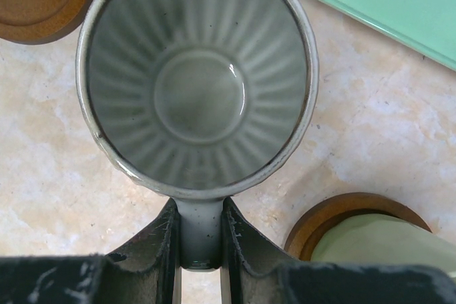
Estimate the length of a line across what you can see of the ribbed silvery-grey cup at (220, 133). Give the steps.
True span ≈ 7.6 cm
Edges: (92, 133), (303, 133)
Span in pixels = 303 - 92 = 211 px
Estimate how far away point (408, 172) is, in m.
0.205
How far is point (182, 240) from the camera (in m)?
0.087
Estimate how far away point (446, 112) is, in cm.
19.9
